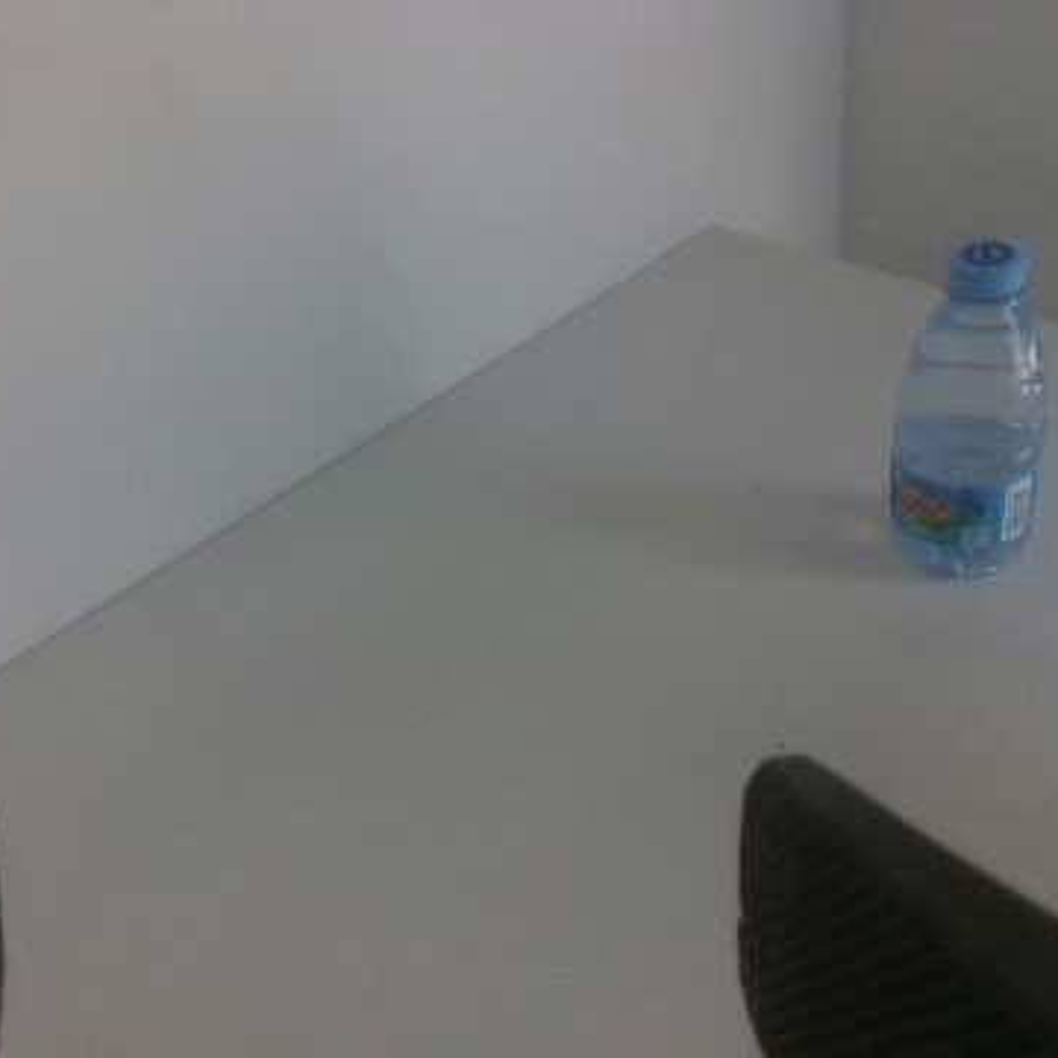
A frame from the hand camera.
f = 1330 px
Give me the longest visible dimension of the bottle. Answer in m.
0.159
I'd like the distance from the camera to the bottle. Answer in m.
0.592
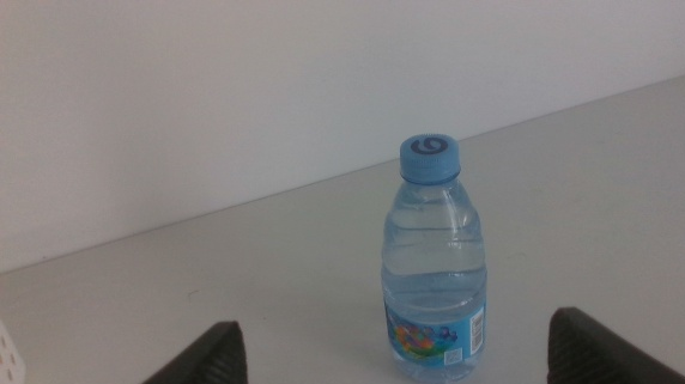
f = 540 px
I'd like the distance from the camera to the bottle. Answer in m.
0.305
